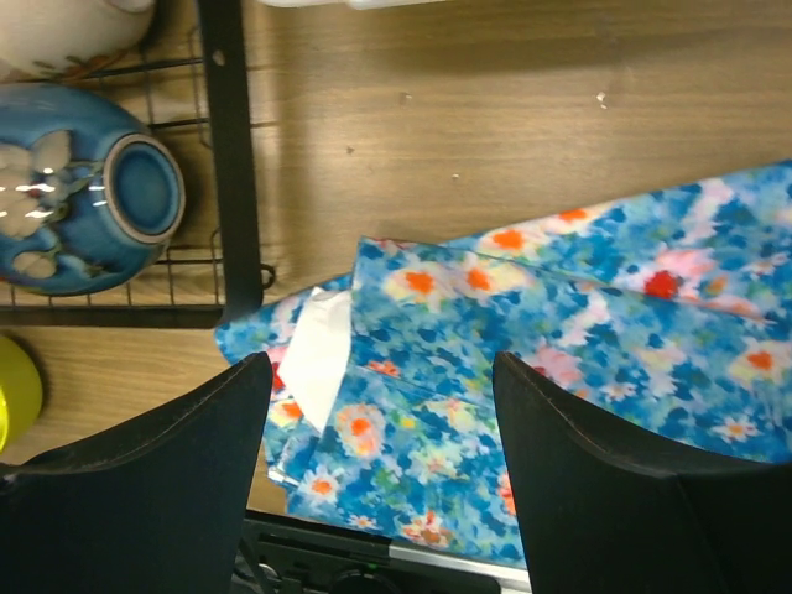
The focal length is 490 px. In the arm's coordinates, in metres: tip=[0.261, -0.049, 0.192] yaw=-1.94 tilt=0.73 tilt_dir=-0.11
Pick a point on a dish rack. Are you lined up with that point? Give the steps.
Dish rack: at (229, 271)
Going straight down, the gripper lands at: (445, 288)
Gap right in the image ≈ -0.121 m
Gap up in the image ≈ 0.014 m
Image right, in the arm's axes = (cos(yaw), sin(yaw)) = (cos(-1.94), sin(-1.94)) = (-0.361, -0.933)
Image up, in the arm's axes = (-sin(yaw), cos(yaw)) = (0.933, -0.361)
Move = gap right × image right + gap up × image up = -0.121 × (-0.361, -0.933) + 0.014 × (0.933, -0.361) = (0.057, 0.108) m
Goal = tip + move = (0.261, -0.049) + (0.057, 0.108) = (0.318, 0.059) m
Length of the move = √(0.057² + 0.108²) = 0.122 m
Lined up (within 0.02 m)? 0.122 ≥ 0.02, so no
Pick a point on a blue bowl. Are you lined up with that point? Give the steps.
Blue bowl: at (92, 191)
Going straight down, the gripper lands at: (445, 288)
Gap right in the image ≈ -0.169 m
Gap up in the image ≈ 0.059 m
Image right, in the arm's axes = (cos(yaw), sin(yaw)) = (cos(-1.94), sin(-1.94)) = (-0.361, -0.933)
Image up, in the arm's axes = (-sin(yaw), cos(yaw)) = (0.933, -0.361)
Move = gap right × image right + gap up × image up = -0.169 × (-0.361, -0.933) + 0.059 × (0.933, -0.361) = (0.116, 0.136) m
Goal = tip + move = (0.261, -0.049) + (0.116, 0.136) = (0.377, 0.087) m
Length of the move = √(0.116² + 0.136²) = 0.179 m
Lined up (within 0.02 m)? 0.179 ≥ 0.02, so no
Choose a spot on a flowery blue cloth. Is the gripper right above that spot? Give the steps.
Flowery blue cloth: at (647, 302)
Going straight down, the gripper lands at: (445, 288)
Gap right in the image ≈ 0.117 m
Gap up in the image ≈ -0.007 m
Image right, in the arm's axes = (cos(yaw), sin(yaw)) = (cos(-1.94), sin(-1.94)) = (-0.361, -0.933)
Image up, in the arm's axes = (-sin(yaw), cos(yaw)) = (0.933, -0.361)
Move = gap right × image right + gap up × image up = 0.117 × (-0.361, -0.933) + (-0.007) × (0.933, -0.361) = (-0.049, -0.107) m
Goal = tip + move = (0.261, -0.049) + (-0.049, -0.107) = (0.212, -0.156) m
Length of the move = √((-0.049)² + (-0.107)²) = 0.118 m
Lined up (within 0.02 m)? 0.118 ≥ 0.02, so no
